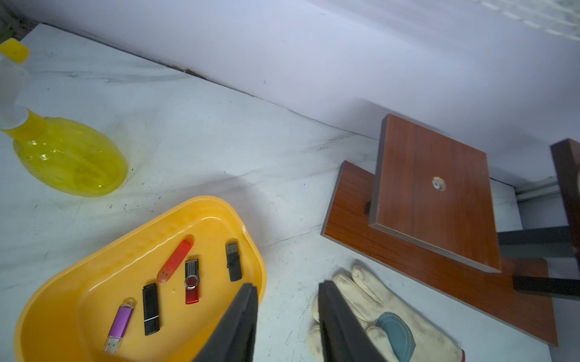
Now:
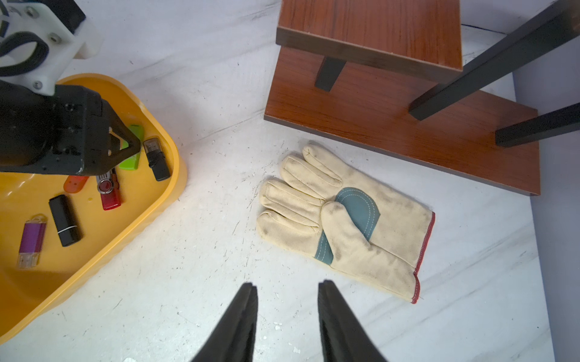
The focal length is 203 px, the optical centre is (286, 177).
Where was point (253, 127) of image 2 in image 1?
[311, 240]
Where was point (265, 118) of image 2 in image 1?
[322, 234]
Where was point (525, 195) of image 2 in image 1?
[544, 343]
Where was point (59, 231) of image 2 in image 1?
[145, 319]
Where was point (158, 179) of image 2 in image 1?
[232, 280]
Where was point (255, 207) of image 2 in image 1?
[307, 318]
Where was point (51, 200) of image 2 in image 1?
[145, 287]
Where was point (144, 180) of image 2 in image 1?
[220, 278]
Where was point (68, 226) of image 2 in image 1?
[154, 315]
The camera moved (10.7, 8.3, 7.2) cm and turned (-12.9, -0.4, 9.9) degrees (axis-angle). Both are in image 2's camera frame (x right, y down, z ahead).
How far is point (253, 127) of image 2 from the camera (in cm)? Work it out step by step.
In image 1: (311, 240)
Lens distortion: small
With the camera's turn undone = (311, 240) rotated by (12.9, 0.4, -9.9) degrees = (318, 188)
Parallax in x = 318 - 253 = 65 px
Pixels from centre = 318 - 286 = 32 px
Depth = (focal length * move right - pixels from centre * move ahead) / parallax = (203 * 10.7 - 32 * 7.2) / 65 = (2172.1 - 230.4) / 65 = 1941.7 / 65 = 29.9 cm
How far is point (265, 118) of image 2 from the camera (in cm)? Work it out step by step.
In image 1: (322, 234)
Lens distortion: small
With the camera's turn undone = (322, 234) rotated by (12.9, 0.4, -9.9) degrees = (327, 180)
Parallax in x = 327 - 265 = 62 px
Pixels from centre = 327 - 286 = 41 px
Depth = (focal length * move right - pixels from centre * move ahead) / parallax = (203 * 10.7 - 41 * 7.2) / 62 = (2172.1 - 295.2) / 62 = 1876.9 / 62 = 30.3 cm
